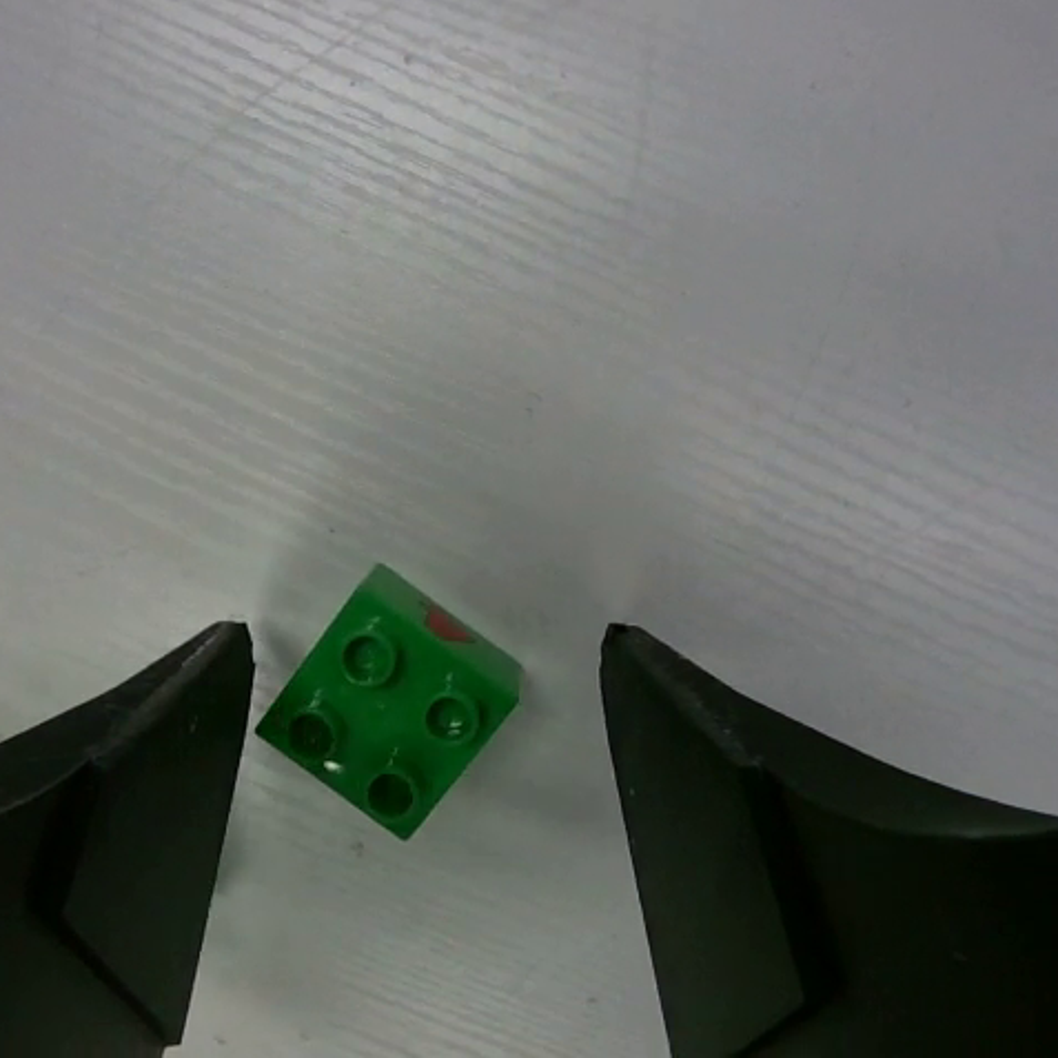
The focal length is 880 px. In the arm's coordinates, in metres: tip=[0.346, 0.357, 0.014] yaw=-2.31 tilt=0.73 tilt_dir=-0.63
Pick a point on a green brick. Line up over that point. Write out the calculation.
Green brick: at (398, 697)
Spot straight below the gripper: (422, 644)
Offset right in the image: about -0.003 m
Offset up in the image: about -0.006 m
Image right, in the arm's axes = (cos(yaw), sin(yaw)) = (cos(-2.31), sin(-2.31)) = (-0.674, -0.739)
Image up, in the arm's axes = (-sin(yaw), cos(yaw)) = (0.739, -0.674)
Move = offset right * image right + offset up * image up = -0.003 * (-0.674, -0.739) + (-0.006) * (0.739, -0.674) = (-0.002, 0.006) m
Target = tip + move = (0.346, 0.357) + (-0.002, 0.006) = (0.344, 0.363) m
Length of the move = sqrt((-0.002)^2 + 0.006^2) = 0.006 m
Lined up to begin with (within 0.02 m)? 0.006 < 0.02, so yes
